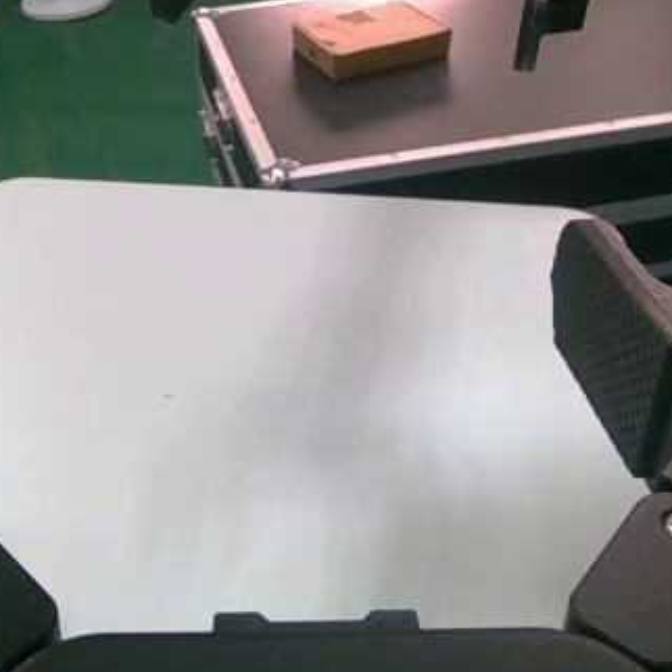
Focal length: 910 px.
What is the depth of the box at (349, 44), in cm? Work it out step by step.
Actual span ≈ 26.0 cm
Endpoints: (300, 55), (439, 24)
Span in pixels = √((439 − 300)² + (55 − 24)²) = 142 px
Depth = focal length × actual span / span in pixels = 910 × 26.0 / 142 = 166.6 cm
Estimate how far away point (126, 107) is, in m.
2.803
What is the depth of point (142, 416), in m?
0.610
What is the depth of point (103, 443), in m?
0.593
